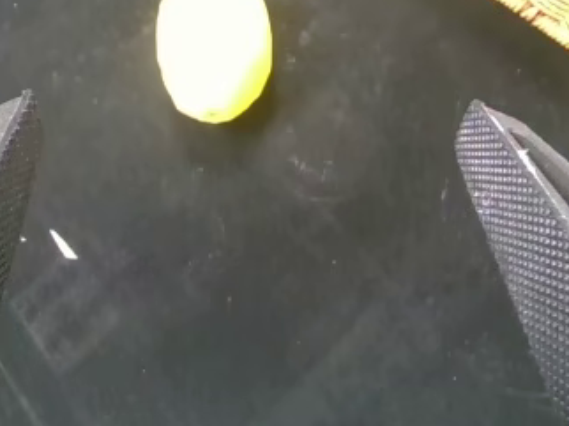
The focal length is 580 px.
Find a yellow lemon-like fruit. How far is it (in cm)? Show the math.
Position in the image: (212, 25)
Opposite edges: (158, 45), (271, 45)
Size in the image = 271 - 158 = 113 px
Physical size ≈ 5.8 cm
Distance = focal length × physical size / size in the image = 580 × 5.8 / 113 = 29.8 cm
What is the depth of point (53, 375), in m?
0.30
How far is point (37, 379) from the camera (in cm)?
29.7
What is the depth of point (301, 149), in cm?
30.9
